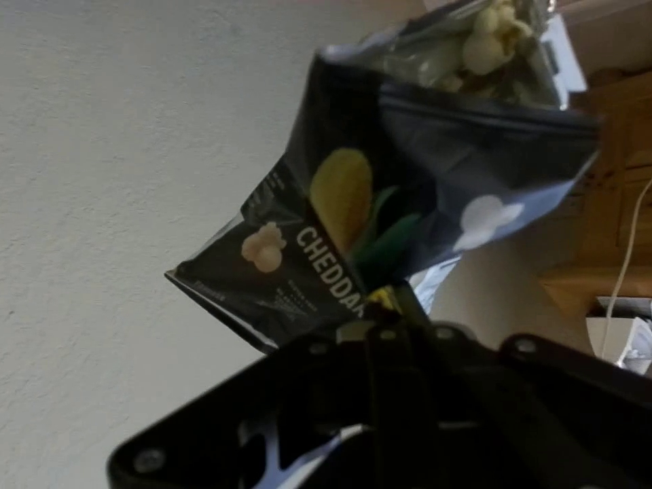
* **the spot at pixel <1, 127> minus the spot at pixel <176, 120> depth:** -133 mm
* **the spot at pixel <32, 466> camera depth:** 464 mm
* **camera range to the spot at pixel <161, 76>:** 589 mm
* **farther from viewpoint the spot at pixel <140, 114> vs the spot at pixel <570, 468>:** The spot at pixel <140, 114>
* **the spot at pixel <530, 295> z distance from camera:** 1205 mm
